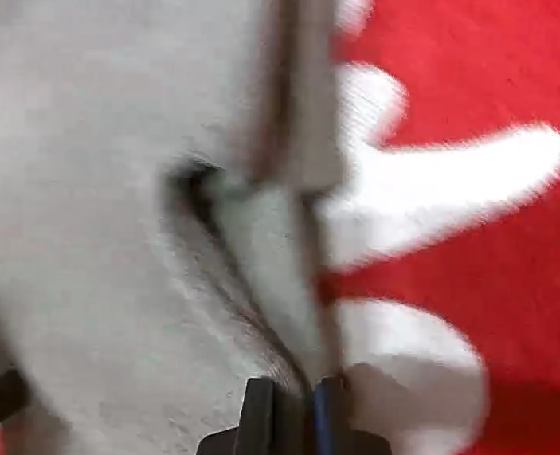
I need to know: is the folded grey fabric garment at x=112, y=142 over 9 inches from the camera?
No.
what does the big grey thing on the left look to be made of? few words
soft woven or knit fabric
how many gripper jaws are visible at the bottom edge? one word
two
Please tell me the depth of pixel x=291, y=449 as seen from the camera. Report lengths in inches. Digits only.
4.9
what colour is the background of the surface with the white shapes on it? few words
bright red
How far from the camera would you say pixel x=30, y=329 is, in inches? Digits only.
7.7
